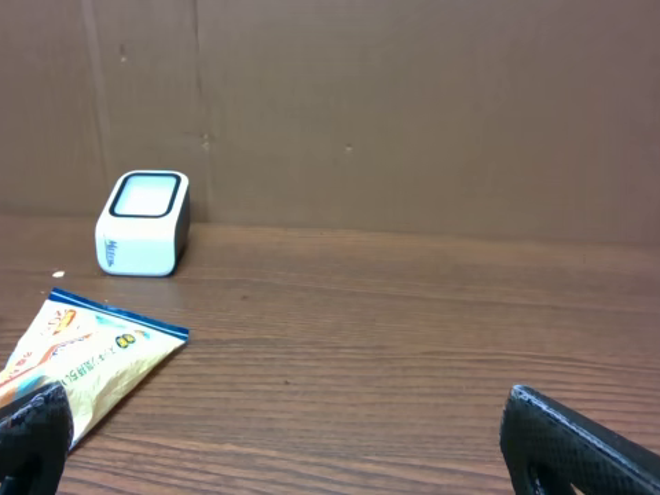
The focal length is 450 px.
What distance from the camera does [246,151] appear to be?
1.981 feet

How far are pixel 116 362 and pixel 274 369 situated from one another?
0.13 meters

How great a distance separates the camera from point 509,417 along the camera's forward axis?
97 millimetres

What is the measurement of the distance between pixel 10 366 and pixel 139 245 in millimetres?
196

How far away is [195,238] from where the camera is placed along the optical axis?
589 mm

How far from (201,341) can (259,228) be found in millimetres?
261

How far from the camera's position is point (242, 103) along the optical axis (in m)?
0.58

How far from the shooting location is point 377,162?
611 millimetres

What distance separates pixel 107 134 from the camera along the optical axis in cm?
59.1

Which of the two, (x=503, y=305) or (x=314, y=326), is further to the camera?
(x=503, y=305)

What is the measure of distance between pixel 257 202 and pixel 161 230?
187 millimetres

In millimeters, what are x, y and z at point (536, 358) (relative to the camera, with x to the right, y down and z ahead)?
(180, 97, 411)

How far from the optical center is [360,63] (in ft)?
1.82

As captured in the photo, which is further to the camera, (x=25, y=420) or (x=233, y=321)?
(x=233, y=321)

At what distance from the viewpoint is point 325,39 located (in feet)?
1.78

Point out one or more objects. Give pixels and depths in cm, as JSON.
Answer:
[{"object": "brown cardboard wall", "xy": [398, 112], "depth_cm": 58.2}, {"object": "snack bag", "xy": [68, 365], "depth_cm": 27.7}, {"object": "scanner", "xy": [143, 224], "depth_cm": 47.5}]

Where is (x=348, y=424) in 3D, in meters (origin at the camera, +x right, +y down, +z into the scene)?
(0.013, 0.127, 0.324)

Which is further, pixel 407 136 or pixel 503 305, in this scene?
pixel 407 136
